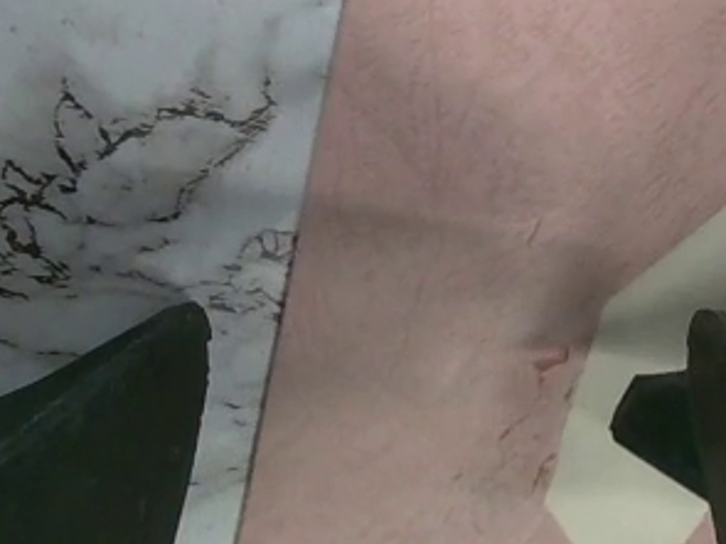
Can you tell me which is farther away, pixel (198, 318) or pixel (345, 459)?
pixel (345, 459)
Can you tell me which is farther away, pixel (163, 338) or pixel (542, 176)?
pixel (542, 176)
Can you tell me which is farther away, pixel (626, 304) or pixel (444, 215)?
pixel (626, 304)
